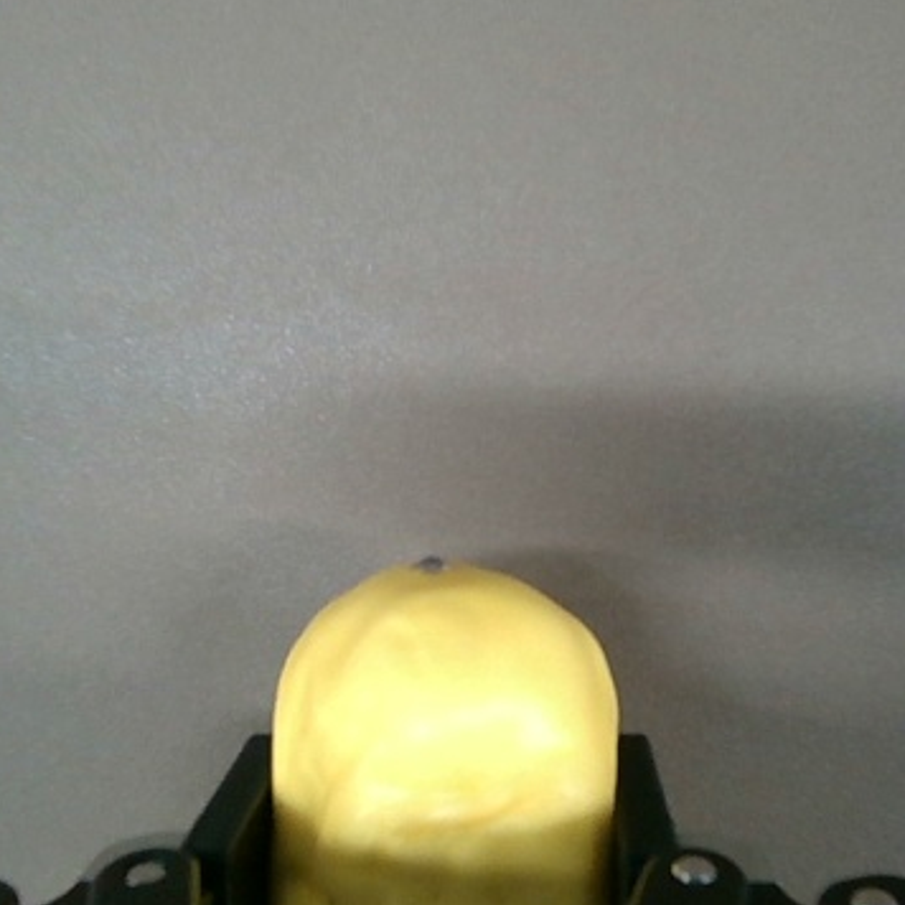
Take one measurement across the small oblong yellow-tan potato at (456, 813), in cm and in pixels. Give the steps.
Physical size ≈ 4.4 cm
Edges: (276, 806), (608, 820)
Apparent size = √((608 - 276)² + (820 - 806)²) = 332 px
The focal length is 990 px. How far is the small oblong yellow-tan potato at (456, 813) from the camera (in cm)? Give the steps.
Distance from the camera = focal length × physical size / apparent size = 990 × 4.4 / 332 = 13.1 cm
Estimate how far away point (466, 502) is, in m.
0.17
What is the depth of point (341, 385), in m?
0.17
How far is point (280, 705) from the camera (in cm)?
13.6
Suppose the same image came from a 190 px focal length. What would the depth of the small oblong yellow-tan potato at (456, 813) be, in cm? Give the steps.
Distance from the camera = focal length × physical size / apparent size = 190 × 4.4 / 332 = 2.5 cm
